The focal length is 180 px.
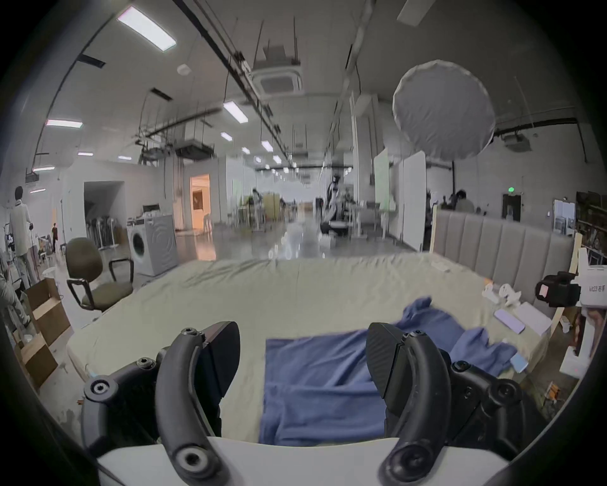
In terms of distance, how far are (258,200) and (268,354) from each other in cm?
669.3

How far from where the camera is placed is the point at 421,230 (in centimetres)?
267.9

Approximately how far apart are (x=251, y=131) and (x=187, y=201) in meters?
4.037

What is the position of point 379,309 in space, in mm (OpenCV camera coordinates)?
(289, 250, 619)

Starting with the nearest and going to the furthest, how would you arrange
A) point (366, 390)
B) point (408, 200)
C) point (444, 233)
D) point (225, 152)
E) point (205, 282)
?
point (366, 390)
point (205, 282)
point (444, 233)
point (408, 200)
point (225, 152)

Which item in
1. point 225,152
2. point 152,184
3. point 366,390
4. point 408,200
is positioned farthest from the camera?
point 225,152

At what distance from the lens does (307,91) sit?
5.029 metres

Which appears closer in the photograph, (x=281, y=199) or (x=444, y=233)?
(x=444, y=233)

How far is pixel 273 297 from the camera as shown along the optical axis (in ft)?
2.430

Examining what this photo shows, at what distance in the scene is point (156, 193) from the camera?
5647 millimetres

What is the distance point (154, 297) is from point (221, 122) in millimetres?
7955

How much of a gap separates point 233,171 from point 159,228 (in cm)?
564.2

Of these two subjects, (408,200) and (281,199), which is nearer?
(408,200)

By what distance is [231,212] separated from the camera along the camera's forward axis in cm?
684.8

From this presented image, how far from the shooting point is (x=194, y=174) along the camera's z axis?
20.867 ft

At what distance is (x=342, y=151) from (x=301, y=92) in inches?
179.84

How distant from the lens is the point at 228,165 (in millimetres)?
6531

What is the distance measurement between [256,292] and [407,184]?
3556mm

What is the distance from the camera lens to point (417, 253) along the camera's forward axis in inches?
49.29

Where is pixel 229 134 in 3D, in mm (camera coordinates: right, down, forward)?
(-3298, -4846, 6614)

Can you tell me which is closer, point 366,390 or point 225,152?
point 366,390

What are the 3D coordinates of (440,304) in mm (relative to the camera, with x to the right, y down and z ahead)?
(571, 252, 582)

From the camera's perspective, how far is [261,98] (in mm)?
3009
